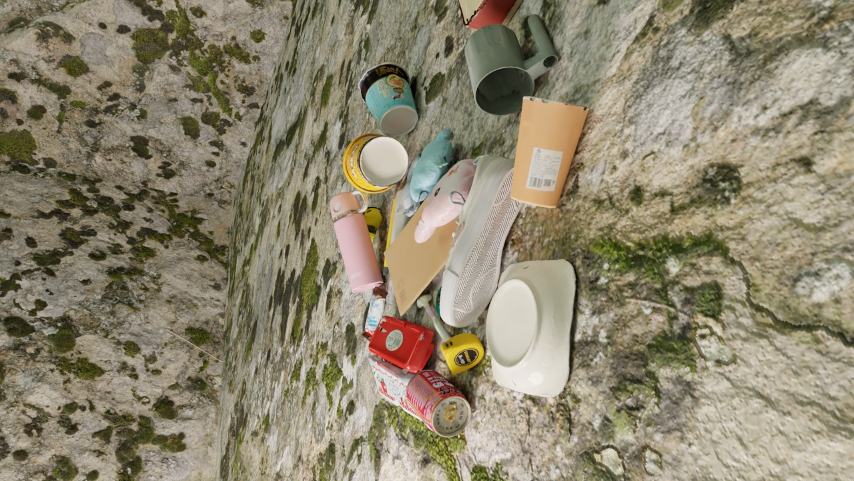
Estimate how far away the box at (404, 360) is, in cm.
103.2
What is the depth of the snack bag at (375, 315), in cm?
120.3
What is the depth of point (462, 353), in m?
0.830
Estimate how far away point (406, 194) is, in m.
1.099
